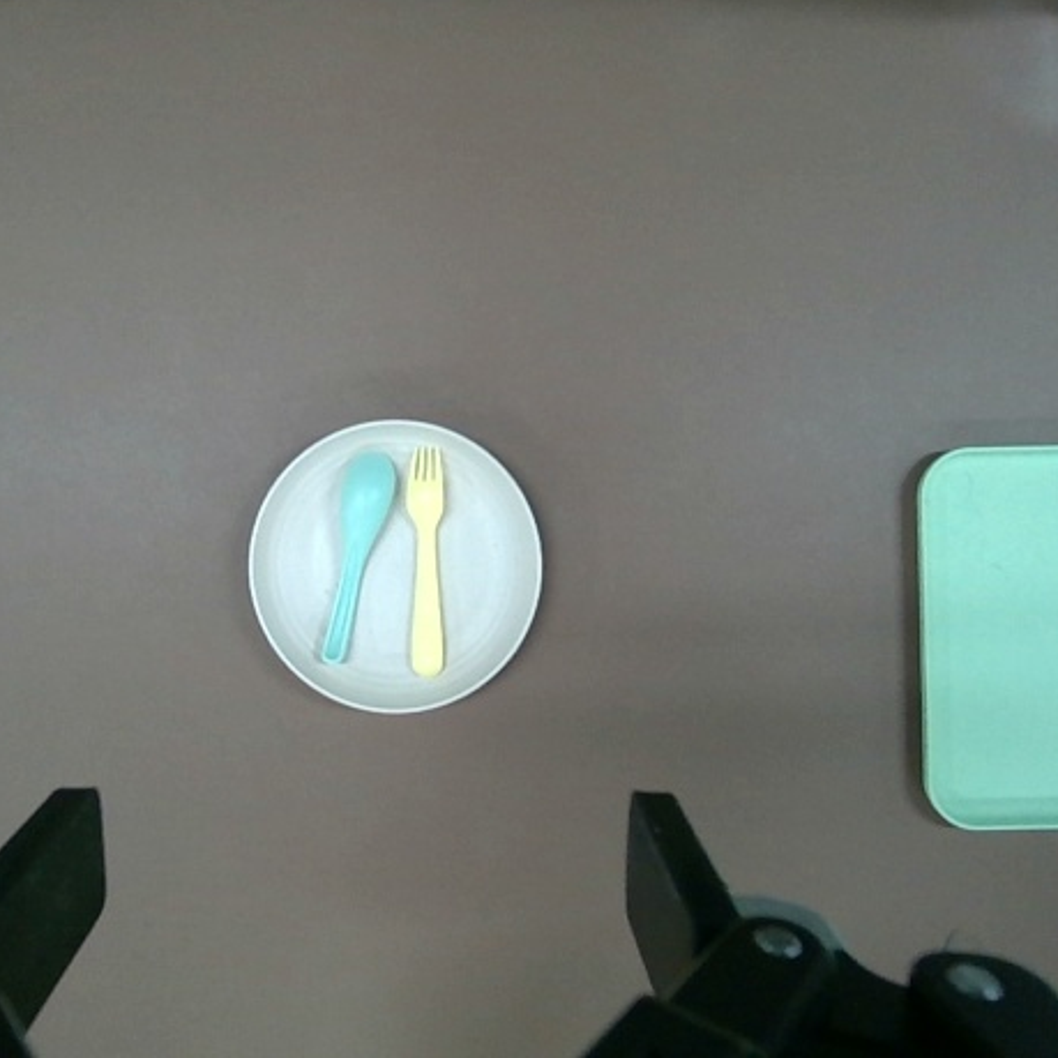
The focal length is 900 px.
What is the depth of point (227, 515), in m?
0.626
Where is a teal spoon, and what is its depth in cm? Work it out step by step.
Pixel: (372, 480)
Endpoints: (340, 662), (375, 453)
Size in the image = √((375 − 340)² + (662 − 453)²) = 212 px
Physical size ≈ 14.6 cm
Distance from the camera = focal length × physical size ÷ size in the image = 900 × 14.6 ÷ 212 = 62.0 cm
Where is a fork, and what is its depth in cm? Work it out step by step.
Pixel: (427, 471)
Endpoints: (425, 448), (425, 676)
Size in the image = 676 − 448 = 228 px
Physical size ≈ 15.7 cm
Distance from the camera = focal length × physical size ÷ size in the image = 900 × 15.7 ÷ 228 = 62.0 cm
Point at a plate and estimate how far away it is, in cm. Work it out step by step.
Pixel: (489, 529)
Endpoints: (395, 420), (395, 713)
Size in the image = 713 − 420 = 293 px
Physical size ≈ 20.1 cm
Distance from the camera = focal length × physical size ÷ size in the image = 900 × 20.1 ÷ 293 = 61.7 cm
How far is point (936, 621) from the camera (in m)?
0.617
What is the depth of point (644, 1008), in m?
0.088
